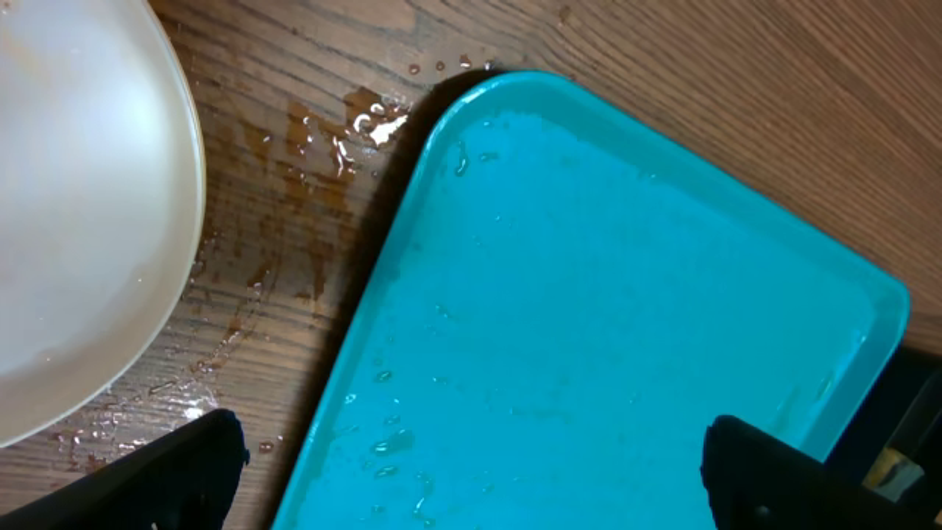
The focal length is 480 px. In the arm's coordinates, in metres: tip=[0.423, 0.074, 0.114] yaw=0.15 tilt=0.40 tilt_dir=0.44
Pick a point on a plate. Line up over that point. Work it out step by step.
Plate: pixel (103, 175)
Spot straight below the gripper: (361, 252)
Error right in the picture ≈ -0.083 m
Error up in the picture ≈ 0.038 m
Picture right, in the arm's axes = (cos(yaw), sin(yaw)) = (cos(0.15), sin(0.15)) = (0.989, 0.149)
Picture up, in the arm's axes = (-sin(yaw), cos(yaw)) = (-0.149, 0.989)
Move = error right × picture right + error up × picture up = -0.083 × (0.989, 0.149) + 0.038 × (-0.149, 0.989) = (-0.088, 0.025) m
New position = tip + move = (0.423, 0.074) + (-0.088, 0.025) = (0.335, 0.099) m
Distance to move = √((-0.088)² + 0.025²) = 0.091 m
Already lined up (within 0.02 m)? 0.091 ≥ 0.02, so no
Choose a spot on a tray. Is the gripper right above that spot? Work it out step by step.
Tray: pixel (607, 302)
Spot straight below the gripper: (361, 252)
Error right in the picture ≈ 0.131 m
Error up in the picture ≈ -0.043 m
Picture right, in the arm's axes = (cos(yaw), sin(yaw)) = (cos(0.15), sin(0.15)) = (0.989, 0.149)
Picture up, in the arm's axes = (-sin(yaw), cos(yaw)) = (-0.149, 0.989)
Move = error right × picture right + error up × picture up = 0.131 × (0.989, 0.149) + (-0.043) × (-0.149, 0.989) = (0.136, -0.023) m
New position = tip + move = (0.423, 0.074) + (0.136, -0.023) = (0.559, 0.051) m
Distance to move = √(0.136² + (-0.023)²) = 0.138 m
Lined up (within 0.02 m)? 0.138 ≥ 0.02, so no
